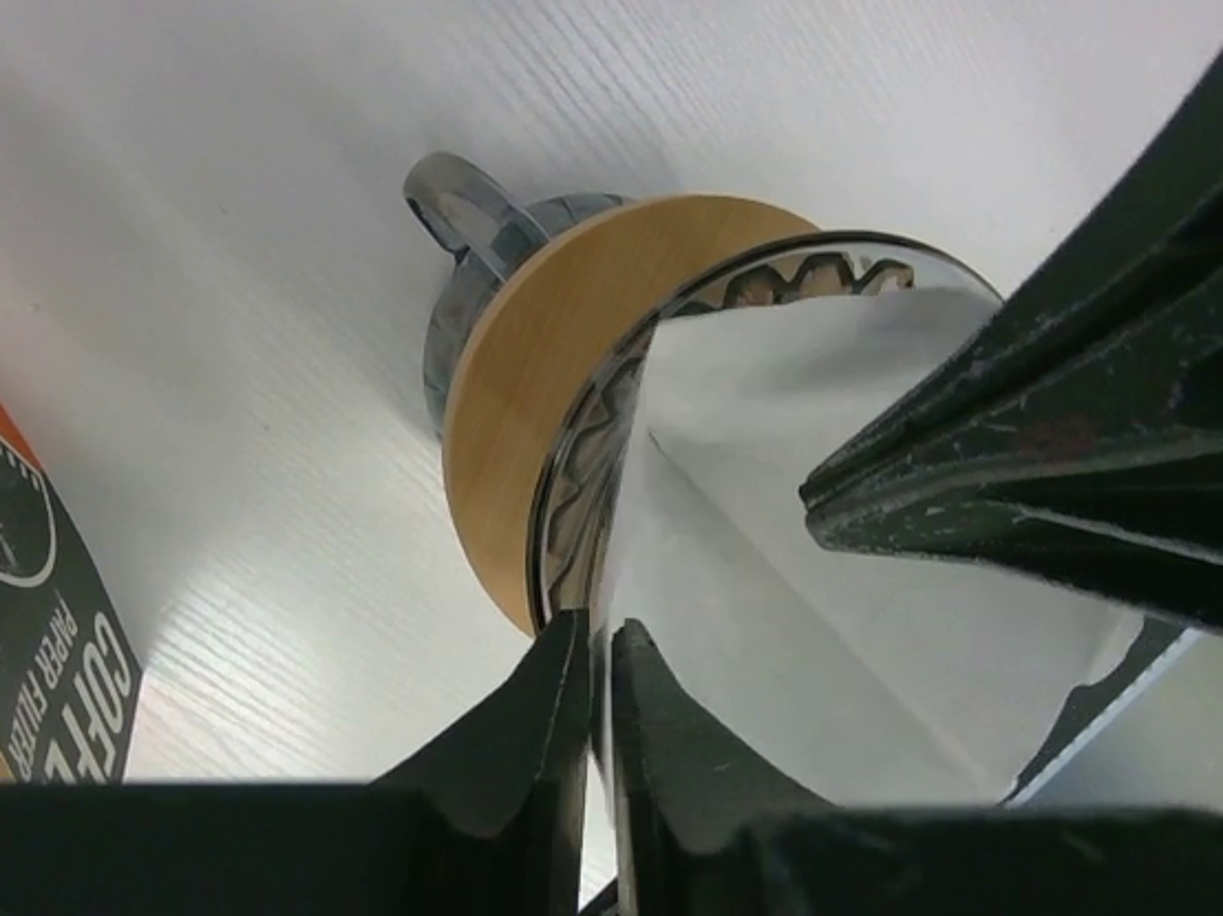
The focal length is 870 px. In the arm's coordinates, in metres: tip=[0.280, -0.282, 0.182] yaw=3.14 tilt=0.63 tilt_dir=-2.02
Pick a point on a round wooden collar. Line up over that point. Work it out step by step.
Round wooden collar: at (561, 314)
Where the gripper would land: (521, 538)
Gap right in the image ≈ 0.010 m
Gap up in the image ≈ 0.052 m
Image right, in the arm's axes = (cos(yaw), sin(yaw)) = (cos(3.14), sin(3.14)) = (-1.000, 0.002)
Image up, in the arm's axes = (-sin(yaw), cos(yaw)) = (-0.002, -1.000)
Move = gap right × image right + gap up × image up = 0.010 × (-1.000, 0.002) + 0.052 × (-0.002, -1.000) = (-0.010, -0.052) m
Target = tip + move = (0.280, -0.282) + (-0.010, -0.052) = (0.270, -0.334) m
Distance to move = √((-0.010)² + (-0.052)²) = 0.053 m
Lined up already (within 0.02 m)? 0.053 ≥ 0.02, so no
